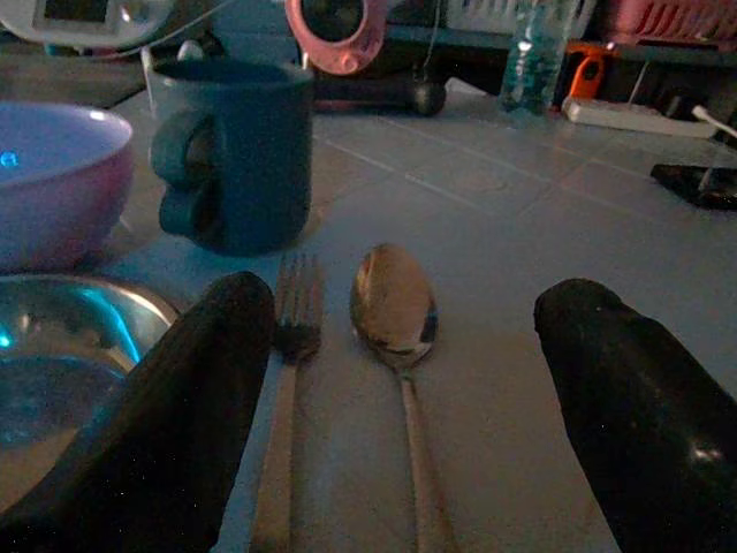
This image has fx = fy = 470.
Could you estimate how far the point at column 328, row 235 is from the camera, in cm?
=> 25.8 centimetres
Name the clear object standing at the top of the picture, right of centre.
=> A clear plastic bottle
Given the spoon at column 395, row 310 and the fork at column 282, row 381, return the one closer to the camera.
=> the fork
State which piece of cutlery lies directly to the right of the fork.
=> A spoon
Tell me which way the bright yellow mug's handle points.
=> The mug is dark blue-teal, not yellow; its handle points left.
